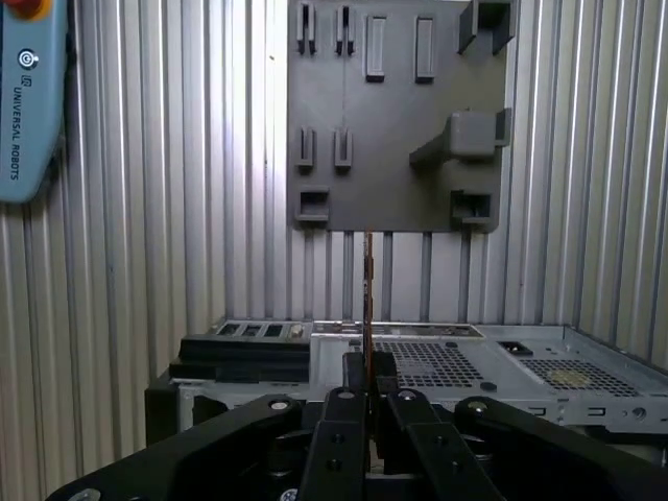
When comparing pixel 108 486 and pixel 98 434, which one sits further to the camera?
pixel 98 434

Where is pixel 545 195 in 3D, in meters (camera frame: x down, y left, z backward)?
(-0.059, -0.210, -0.408)

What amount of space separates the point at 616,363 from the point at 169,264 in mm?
410

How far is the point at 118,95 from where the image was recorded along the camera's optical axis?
1.277 feet

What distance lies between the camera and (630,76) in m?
0.40

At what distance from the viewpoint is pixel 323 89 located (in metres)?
0.39

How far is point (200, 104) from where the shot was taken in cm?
39.3

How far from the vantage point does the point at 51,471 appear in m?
0.43

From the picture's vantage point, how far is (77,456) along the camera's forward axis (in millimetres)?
427

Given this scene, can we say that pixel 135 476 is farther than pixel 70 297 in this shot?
No

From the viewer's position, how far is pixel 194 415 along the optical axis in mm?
255

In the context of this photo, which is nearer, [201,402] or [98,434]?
[201,402]

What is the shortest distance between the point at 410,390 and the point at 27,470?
49.5 cm

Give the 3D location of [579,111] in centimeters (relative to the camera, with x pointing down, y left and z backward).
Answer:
(-14.1, -24.0, -40.0)

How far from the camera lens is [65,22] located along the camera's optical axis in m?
0.35

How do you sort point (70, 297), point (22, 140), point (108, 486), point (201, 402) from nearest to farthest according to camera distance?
point (108, 486)
point (201, 402)
point (22, 140)
point (70, 297)

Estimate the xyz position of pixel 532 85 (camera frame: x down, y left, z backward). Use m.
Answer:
(-0.165, -0.192, -0.397)

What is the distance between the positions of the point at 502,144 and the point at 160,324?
1.204ft

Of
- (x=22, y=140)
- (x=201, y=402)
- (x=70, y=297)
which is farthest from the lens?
(x=70, y=297)

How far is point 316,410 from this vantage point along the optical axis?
118 mm

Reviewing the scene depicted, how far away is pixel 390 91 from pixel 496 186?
0.14 metres

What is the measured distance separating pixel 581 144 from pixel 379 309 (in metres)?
0.26

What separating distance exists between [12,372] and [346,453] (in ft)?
1.56
